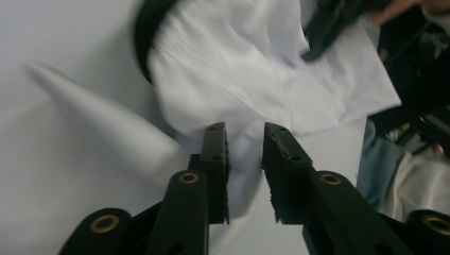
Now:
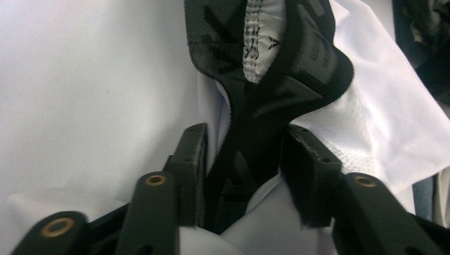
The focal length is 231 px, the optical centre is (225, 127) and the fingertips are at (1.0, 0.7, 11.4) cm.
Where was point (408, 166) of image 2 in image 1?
[361, 105]
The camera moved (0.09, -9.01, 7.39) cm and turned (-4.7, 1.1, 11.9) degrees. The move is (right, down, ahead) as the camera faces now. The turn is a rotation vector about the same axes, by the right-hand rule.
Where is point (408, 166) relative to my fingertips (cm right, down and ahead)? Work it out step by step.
Match in image 1: (361, 105)
Lens distortion: small
Corrected for the turn = (361, 105) rotated by (4.7, -1.1, -11.9) degrees = (348, 59)
Shift in y = 59 − 166 = -107 px
Pixels from centre = 59 − 127 = -68 px
Depth = (focal length × move down − pixels from centre × move ahead) / shift = (231 × (-9.01) − (-68) × 7.39) / (-107) = (-2081.31 − (-502.52)) / (-107) = -1578.79 / (-107) = 14.8 cm
Right of the camera ≈ 11.9 cm
Down from the camera ≈ 2.5 cm
From the fingertips = (right, down, depth) − fingertips = (11.9, 2.5, 14.8) − (1.0, 0.7, 11.4) = (10.9, 1.8, 3.4) cm
Between the fingers? no
